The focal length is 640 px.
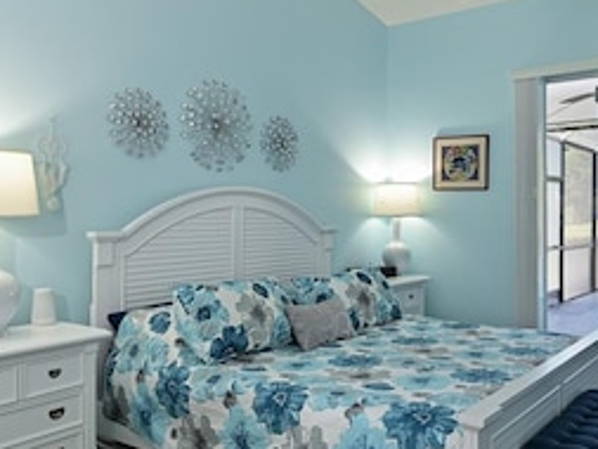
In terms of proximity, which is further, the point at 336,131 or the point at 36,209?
the point at 336,131

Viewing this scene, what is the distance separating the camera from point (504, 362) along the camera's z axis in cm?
300

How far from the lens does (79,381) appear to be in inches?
117

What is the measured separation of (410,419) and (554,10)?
11.9ft

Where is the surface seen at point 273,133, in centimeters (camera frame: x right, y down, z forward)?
(-16, -65, 457)

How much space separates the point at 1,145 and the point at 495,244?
3502mm

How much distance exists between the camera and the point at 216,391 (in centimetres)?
288

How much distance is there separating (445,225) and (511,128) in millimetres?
970

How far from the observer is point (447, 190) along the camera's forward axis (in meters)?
5.26

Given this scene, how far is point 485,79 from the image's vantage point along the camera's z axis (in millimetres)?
5022

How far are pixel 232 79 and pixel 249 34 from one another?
366mm

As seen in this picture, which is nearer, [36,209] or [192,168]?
[36,209]

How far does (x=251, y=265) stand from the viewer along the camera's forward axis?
4301 millimetres

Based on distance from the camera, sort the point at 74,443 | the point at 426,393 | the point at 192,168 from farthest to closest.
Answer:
1. the point at 192,168
2. the point at 74,443
3. the point at 426,393

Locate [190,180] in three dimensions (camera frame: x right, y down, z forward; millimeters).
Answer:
(-648, -275, 4069)

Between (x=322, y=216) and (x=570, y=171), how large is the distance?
2.17 metres

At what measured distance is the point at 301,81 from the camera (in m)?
4.81

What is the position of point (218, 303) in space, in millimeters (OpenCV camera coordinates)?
(-387, 398, 3330)

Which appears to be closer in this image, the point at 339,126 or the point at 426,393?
the point at 426,393

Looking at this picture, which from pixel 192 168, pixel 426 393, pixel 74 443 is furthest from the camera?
pixel 192 168

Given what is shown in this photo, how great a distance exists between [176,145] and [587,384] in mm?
2683

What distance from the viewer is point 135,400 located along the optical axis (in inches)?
127

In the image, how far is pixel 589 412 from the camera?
270 cm
